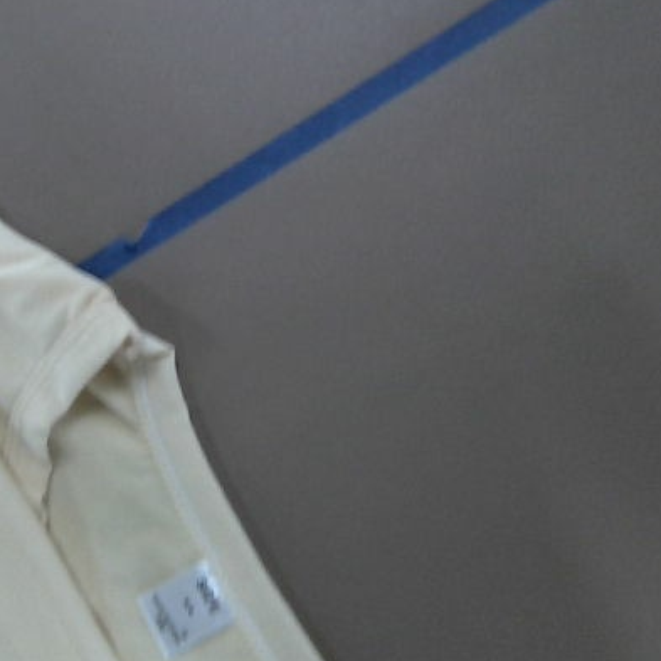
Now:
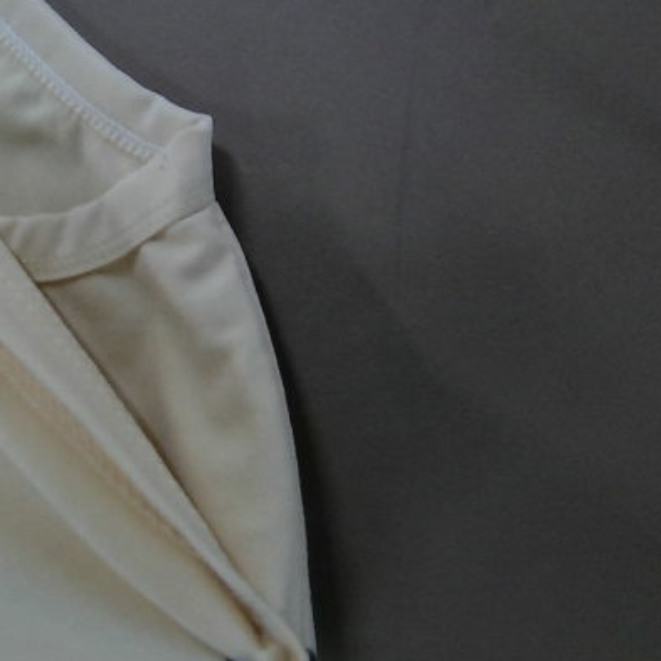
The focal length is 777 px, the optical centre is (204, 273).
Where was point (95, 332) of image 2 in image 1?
out of view
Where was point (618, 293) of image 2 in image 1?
out of view
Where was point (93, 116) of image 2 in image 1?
out of view
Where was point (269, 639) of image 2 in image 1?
out of view
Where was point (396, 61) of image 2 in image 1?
out of view
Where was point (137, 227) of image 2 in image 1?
out of view
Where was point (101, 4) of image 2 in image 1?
[353, 644]
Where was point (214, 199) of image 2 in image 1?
out of view
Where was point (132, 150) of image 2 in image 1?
out of view
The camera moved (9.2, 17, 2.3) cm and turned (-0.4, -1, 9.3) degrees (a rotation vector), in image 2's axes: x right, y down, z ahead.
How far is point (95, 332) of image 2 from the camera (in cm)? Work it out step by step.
Match in image 1: out of view, so can't triangulate
Depth ≈ 20.1 cm
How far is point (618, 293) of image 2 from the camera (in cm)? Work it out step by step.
Match in image 1: out of view, so can't triangulate
Depth ≈ 16.6 cm
